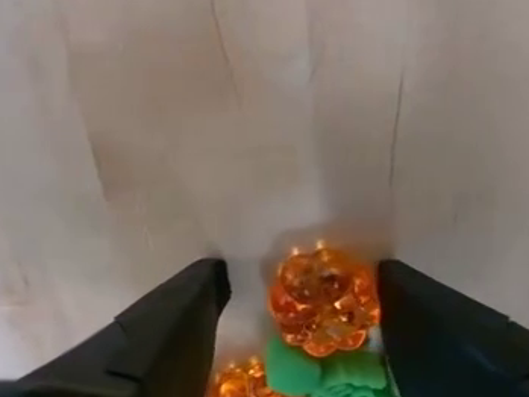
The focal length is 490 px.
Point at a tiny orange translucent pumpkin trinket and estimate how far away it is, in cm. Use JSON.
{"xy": [323, 302], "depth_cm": 10.0}
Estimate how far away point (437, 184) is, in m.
0.10
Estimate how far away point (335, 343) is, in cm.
10.2
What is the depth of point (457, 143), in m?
0.09
